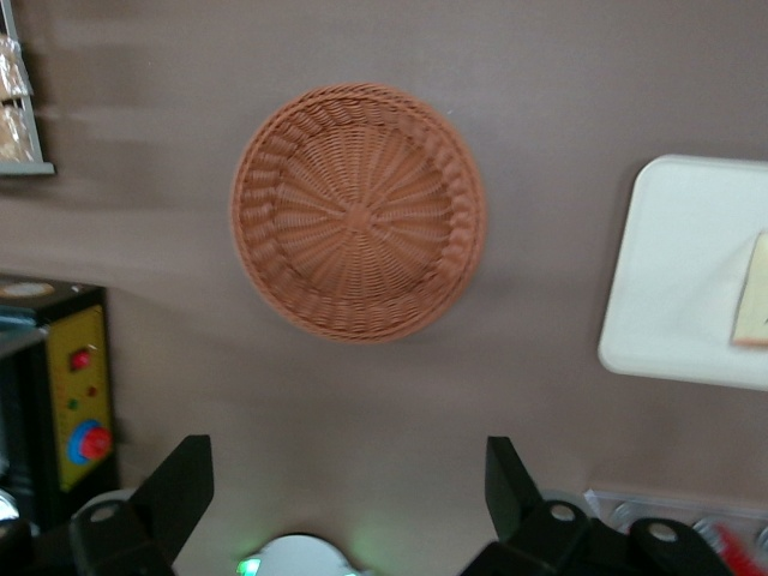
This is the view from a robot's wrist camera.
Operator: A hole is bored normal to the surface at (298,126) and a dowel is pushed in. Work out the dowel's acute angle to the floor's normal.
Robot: 54 deg
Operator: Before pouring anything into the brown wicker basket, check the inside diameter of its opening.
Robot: 274 mm
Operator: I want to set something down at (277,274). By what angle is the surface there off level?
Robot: 52 deg
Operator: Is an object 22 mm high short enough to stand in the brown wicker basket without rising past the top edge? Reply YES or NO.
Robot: YES
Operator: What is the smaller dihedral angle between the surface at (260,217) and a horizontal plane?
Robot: 53 deg
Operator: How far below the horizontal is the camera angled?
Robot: 75 deg
